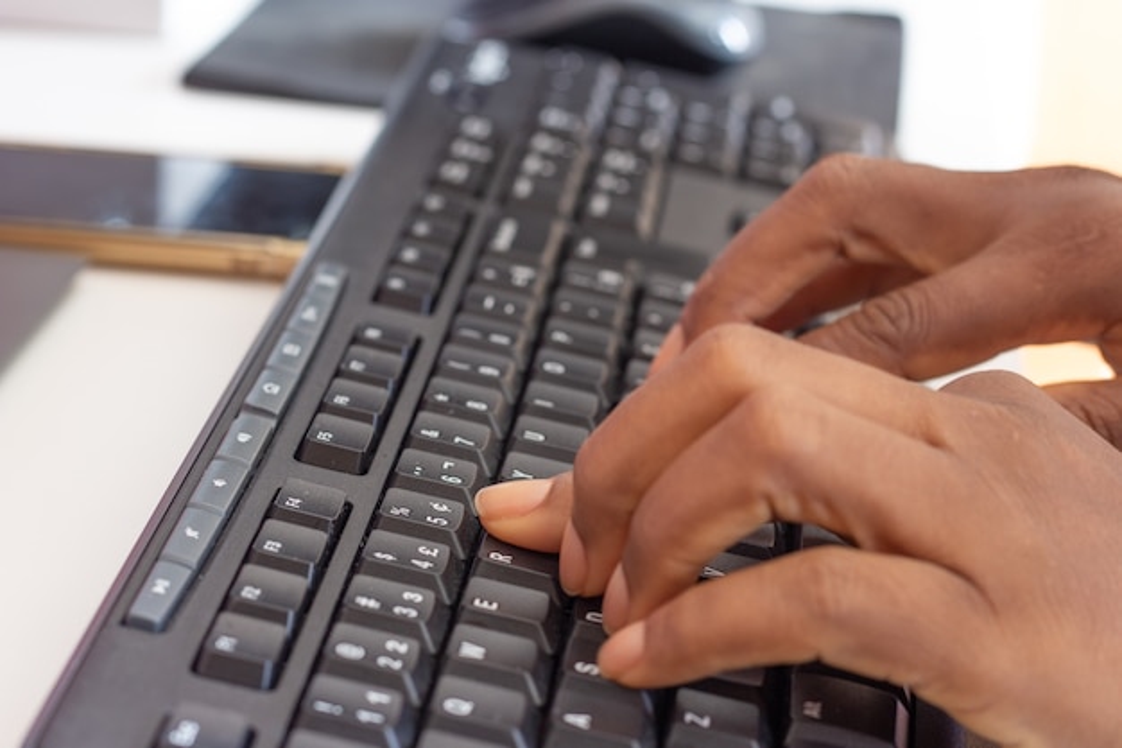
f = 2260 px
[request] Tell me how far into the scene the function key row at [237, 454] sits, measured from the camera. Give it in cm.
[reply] ~40.0 cm
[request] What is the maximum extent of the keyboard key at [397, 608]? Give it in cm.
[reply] ~1.7 cm
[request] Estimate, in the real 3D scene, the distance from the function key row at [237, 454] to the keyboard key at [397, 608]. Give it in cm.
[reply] ~4.7 cm
